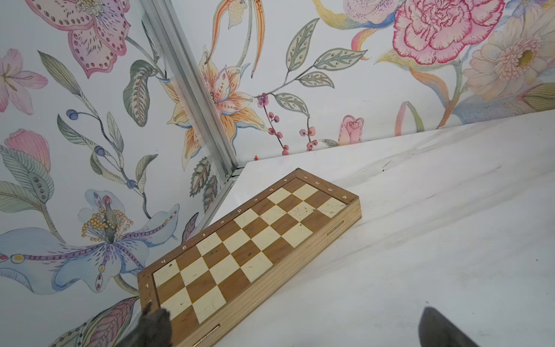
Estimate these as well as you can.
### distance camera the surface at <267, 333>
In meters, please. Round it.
I'd say 0.22 m.

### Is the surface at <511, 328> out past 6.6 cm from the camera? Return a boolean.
true

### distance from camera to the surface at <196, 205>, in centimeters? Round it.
The camera is 50 cm from the surface at <196, 205>.

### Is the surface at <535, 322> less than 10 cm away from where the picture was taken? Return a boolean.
false

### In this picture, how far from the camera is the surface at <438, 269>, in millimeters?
Approximately 213 mm.

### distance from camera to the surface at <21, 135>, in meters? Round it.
Maybe 0.28 m.

